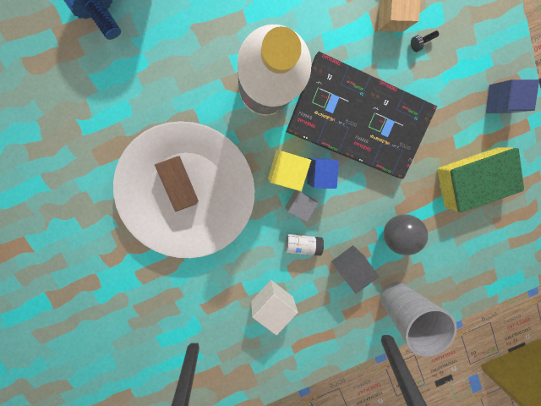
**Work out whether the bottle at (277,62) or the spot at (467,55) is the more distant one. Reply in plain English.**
Depth comparison of the bottle at (277,62) and the spot at (467,55): the farther is the spot at (467,55).

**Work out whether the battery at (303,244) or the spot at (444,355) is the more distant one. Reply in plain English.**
Depth comparison of the battery at (303,244) and the spot at (444,355): the farther is the spot at (444,355).

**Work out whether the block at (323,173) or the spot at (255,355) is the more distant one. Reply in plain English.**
Depth comparison of the block at (323,173) and the spot at (255,355): the farther is the spot at (255,355).

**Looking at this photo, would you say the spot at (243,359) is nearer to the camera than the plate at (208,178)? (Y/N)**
N

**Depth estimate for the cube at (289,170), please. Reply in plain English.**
Along the camera's viewing axis, the cube at (289,170) is 36.8 centimeters out.

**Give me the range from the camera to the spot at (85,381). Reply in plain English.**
The depth at the spot at (85,381) is 44.4 centimeters.

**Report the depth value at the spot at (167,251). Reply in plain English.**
The z-distance from the camera to the spot at (167,251) is 39.4 centimeters.

